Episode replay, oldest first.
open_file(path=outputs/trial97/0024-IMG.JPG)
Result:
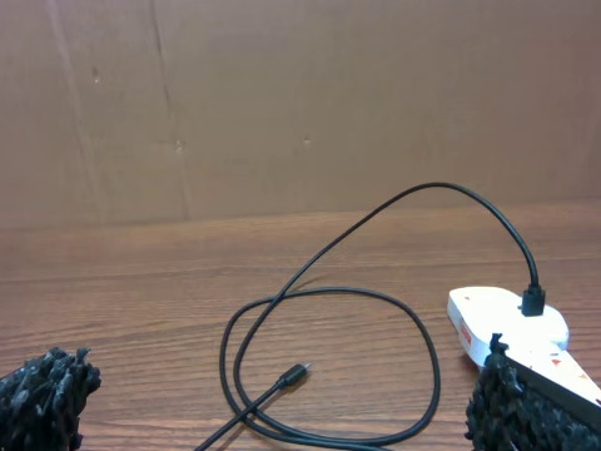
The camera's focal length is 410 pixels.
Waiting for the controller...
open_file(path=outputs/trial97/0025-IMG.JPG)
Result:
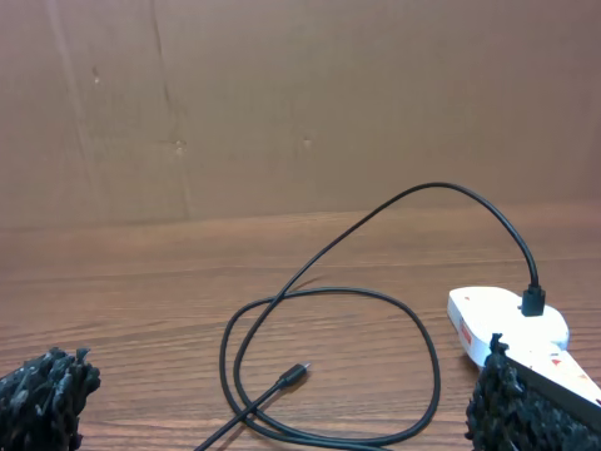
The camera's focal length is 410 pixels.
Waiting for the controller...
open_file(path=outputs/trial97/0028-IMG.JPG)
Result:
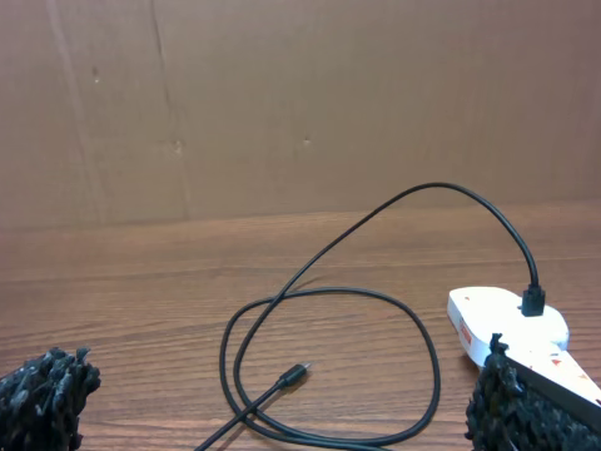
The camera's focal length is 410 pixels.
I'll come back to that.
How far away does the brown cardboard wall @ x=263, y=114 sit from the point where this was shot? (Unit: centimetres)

57.5

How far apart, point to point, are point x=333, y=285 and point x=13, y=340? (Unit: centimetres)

33.6

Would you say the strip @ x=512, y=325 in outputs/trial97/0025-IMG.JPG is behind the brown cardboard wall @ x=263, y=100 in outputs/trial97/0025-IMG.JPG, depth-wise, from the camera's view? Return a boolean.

False

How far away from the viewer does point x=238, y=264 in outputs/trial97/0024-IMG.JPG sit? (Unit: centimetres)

50.4

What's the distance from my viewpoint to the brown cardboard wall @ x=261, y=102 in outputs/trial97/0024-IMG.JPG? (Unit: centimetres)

56.9

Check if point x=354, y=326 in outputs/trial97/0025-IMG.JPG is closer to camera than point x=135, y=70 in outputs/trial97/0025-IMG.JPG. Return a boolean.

True

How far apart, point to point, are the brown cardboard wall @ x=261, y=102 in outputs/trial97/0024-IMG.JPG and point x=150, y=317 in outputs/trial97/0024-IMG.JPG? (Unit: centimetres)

32.5

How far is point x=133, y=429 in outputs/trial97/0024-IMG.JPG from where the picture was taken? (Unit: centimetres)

29.5

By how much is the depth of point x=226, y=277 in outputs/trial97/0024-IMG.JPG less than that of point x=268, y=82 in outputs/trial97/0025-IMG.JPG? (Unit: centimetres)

7.6

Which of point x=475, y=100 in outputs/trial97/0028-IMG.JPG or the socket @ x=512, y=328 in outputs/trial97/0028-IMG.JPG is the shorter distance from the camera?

socket @ x=512, y=328 in outputs/trial97/0028-IMG.JPG

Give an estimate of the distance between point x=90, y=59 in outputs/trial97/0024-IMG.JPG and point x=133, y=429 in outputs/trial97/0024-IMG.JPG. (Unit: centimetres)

48.6

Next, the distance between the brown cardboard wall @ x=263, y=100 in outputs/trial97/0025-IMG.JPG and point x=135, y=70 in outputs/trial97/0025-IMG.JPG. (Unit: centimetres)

18.2

